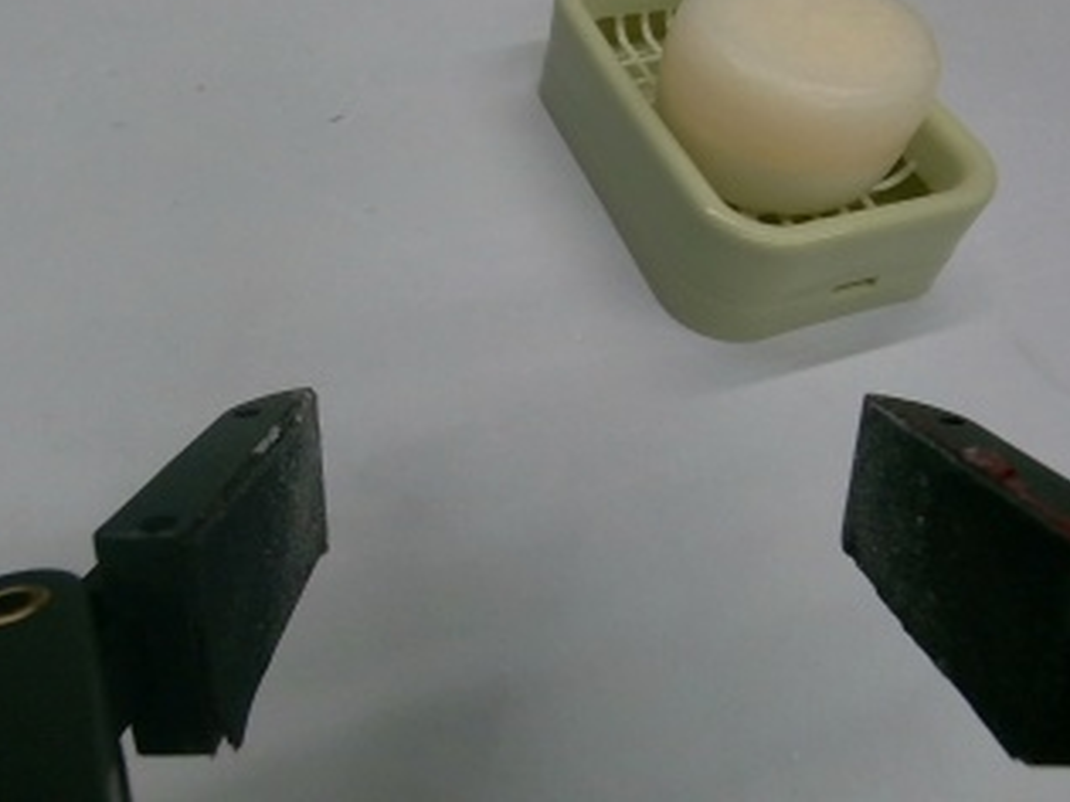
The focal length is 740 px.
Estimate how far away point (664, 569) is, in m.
0.15
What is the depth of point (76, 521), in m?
0.15
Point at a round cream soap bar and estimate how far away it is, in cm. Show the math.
Pixel: (799, 62)
Edge pixels: (657, 100), (932, 100)
Size in pixels = 932 - 657 = 275 px
Real size ≈ 6.4 cm
Distance from the camera = focal length × real size / size in pixels = 740 × 6.4 / 275 = 17.2 cm
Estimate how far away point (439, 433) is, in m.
0.17
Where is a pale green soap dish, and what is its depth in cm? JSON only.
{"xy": [749, 276], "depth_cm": 17.1}
